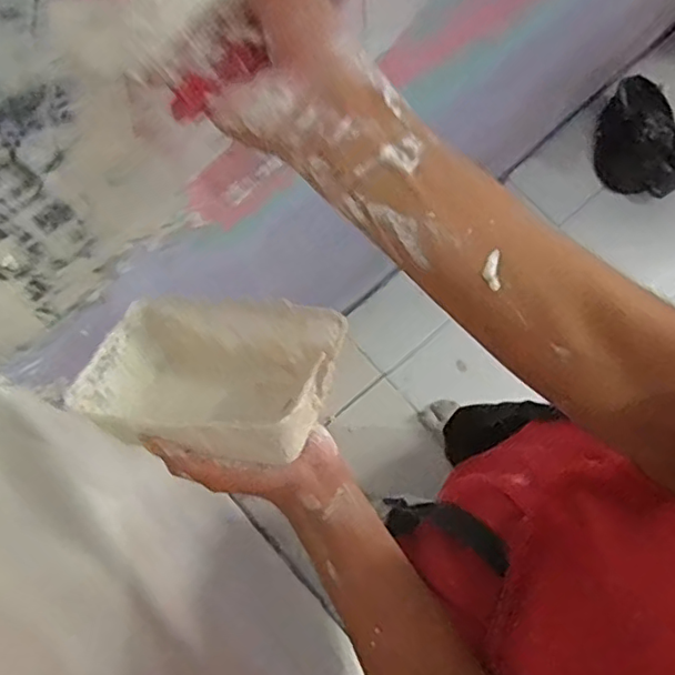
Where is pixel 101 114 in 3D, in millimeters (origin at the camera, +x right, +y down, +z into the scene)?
(-150, -142, 403)

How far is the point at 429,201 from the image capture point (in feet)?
0.90

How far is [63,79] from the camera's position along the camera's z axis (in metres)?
0.36

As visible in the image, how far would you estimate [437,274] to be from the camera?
289 millimetres

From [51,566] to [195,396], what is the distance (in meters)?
0.15

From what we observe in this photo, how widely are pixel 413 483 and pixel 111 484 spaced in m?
0.94

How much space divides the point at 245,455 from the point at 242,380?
74mm

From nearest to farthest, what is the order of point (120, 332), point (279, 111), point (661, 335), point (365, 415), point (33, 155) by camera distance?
point (279, 111), point (661, 335), point (33, 155), point (120, 332), point (365, 415)

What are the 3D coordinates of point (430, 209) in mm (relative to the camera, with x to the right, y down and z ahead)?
(40, -55, 274)

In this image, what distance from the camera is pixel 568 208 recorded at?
5.124ft

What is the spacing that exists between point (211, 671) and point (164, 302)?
28.7 cm

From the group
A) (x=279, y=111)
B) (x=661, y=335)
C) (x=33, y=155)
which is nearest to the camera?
(x=279, y=111)

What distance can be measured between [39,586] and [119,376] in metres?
0.16

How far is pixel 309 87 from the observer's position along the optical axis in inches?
10.23

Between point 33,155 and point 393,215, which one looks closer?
point 393,215

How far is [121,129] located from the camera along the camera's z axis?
0.43m

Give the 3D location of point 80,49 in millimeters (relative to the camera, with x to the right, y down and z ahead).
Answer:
(-138, -155, 341)

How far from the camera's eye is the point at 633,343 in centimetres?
30.7

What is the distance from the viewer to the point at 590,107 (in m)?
1.52

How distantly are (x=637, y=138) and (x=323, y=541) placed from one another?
1.46 metres

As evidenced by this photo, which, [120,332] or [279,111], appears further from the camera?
[120,332]

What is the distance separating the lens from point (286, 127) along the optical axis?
0.860 ft

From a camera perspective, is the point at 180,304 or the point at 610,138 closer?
the point at 180,304
